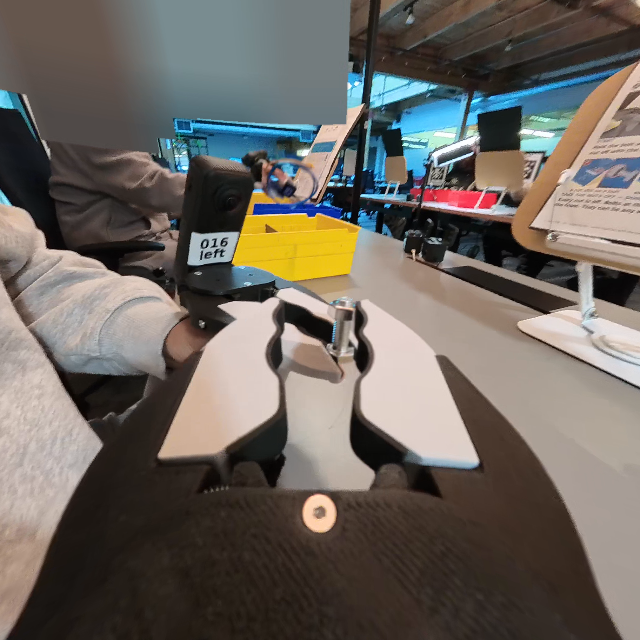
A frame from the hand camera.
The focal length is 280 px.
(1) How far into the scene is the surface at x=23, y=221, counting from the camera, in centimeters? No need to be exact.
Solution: 29 centimeters
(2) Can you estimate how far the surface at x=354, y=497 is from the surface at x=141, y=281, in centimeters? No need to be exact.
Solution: 34 centimeters
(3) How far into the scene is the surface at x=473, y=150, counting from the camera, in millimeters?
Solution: 1988 millimeters
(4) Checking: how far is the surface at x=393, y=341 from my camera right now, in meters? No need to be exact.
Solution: 0.10 meters
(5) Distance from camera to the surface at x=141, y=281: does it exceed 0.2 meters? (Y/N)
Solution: Y
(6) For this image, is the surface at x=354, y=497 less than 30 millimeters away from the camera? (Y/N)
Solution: N
